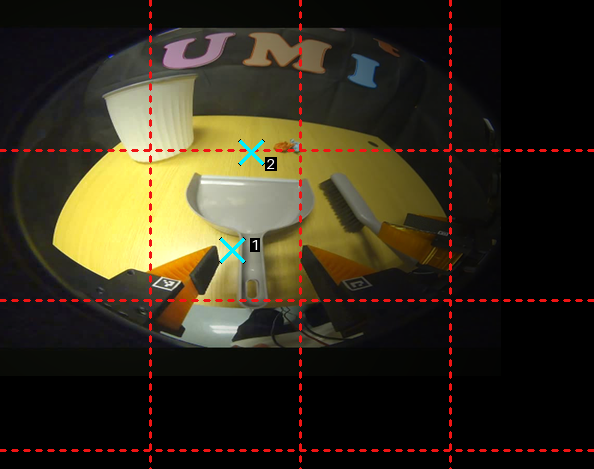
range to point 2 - 0.42m
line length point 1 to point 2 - 0.29m
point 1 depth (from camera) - 0.21m
